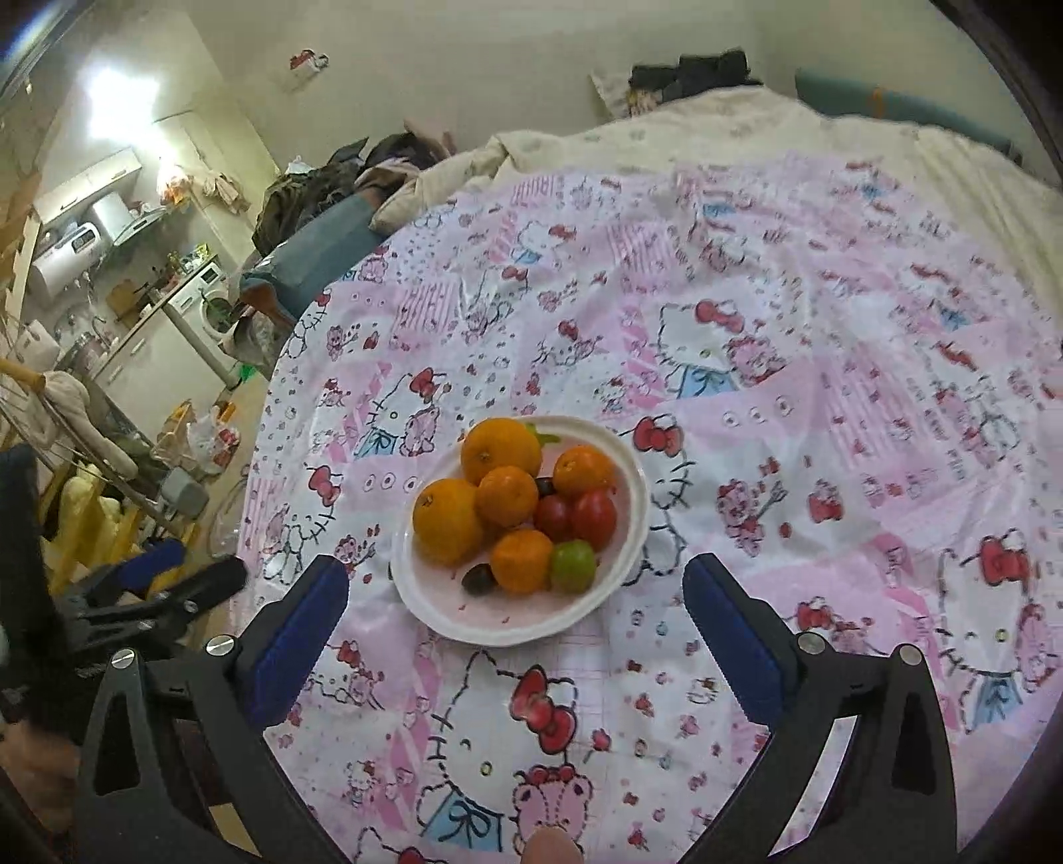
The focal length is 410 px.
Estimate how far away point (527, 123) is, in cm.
117.9
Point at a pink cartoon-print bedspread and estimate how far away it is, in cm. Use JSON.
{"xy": [828, 382], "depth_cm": 25.2}
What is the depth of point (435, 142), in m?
1.082
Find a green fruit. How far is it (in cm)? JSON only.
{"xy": [573, 565], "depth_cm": 24.4}
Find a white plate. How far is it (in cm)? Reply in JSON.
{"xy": [499, 619], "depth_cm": 25.4}
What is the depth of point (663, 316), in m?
0.393
